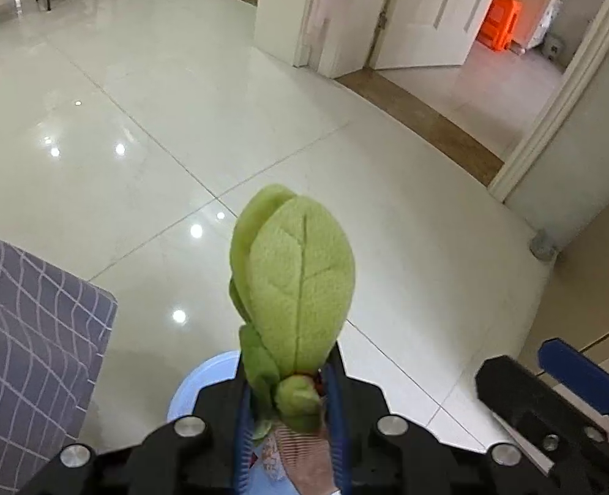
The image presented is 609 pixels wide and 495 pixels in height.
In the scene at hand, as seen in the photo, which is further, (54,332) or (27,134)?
(27,134)

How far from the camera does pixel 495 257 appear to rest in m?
1.07

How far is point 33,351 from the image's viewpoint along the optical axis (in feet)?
0.75

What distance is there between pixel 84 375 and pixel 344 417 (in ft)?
1.19

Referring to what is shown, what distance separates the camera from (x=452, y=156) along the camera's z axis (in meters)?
1.32

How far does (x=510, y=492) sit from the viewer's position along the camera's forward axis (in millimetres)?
51

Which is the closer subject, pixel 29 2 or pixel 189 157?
pixel 189 157

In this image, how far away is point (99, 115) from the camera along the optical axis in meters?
1.11

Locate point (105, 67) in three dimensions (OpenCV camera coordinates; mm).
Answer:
(-826, -768, 1292)

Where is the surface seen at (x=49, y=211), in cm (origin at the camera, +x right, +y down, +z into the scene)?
(-69.6, -10.5, 85.9)

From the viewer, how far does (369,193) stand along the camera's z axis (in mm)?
1109

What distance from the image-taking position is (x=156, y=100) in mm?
1200

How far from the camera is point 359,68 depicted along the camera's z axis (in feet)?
5.13

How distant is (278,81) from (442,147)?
2.260 ft

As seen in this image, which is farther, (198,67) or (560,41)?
(560,41)

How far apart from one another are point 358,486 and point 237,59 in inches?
64.73

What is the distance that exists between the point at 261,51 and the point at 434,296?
1.28 meters

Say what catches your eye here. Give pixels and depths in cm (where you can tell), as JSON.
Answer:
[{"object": "green plush leaf toy", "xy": [296, 291], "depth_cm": 10.3}, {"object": "doorway", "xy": [498, 10], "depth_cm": 210.2}, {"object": "light blue bin", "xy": [186, 396]}]
